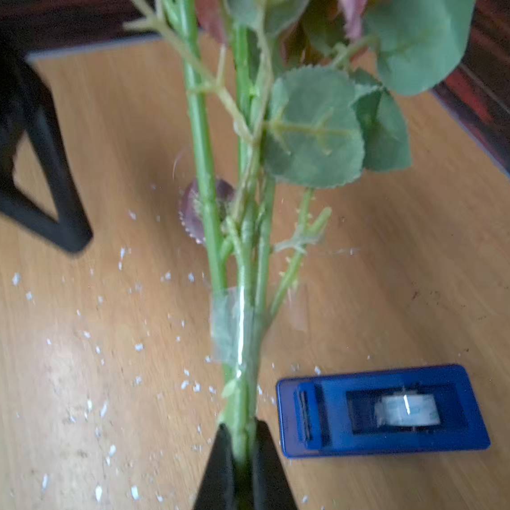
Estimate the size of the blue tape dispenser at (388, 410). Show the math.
Real size: about 15.5 cm
Edge pixels: (279, 415), (477, 406)
Size in the image = sqrt((477 - 279)^2 + (415 - 406)^2) = 198 px
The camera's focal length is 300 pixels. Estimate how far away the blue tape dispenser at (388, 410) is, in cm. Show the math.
Distance from the camera = focal length * real size / size in the image = 300 * 15.5 / 198 = 23.5 cm
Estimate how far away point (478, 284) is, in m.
0.359
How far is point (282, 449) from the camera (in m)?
0.266
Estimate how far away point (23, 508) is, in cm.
24.3
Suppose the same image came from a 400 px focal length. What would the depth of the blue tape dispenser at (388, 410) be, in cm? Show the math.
Distance from the camera = focal length * real size / size in the image = 400 * 15.5 / 198 = 31.3 cm
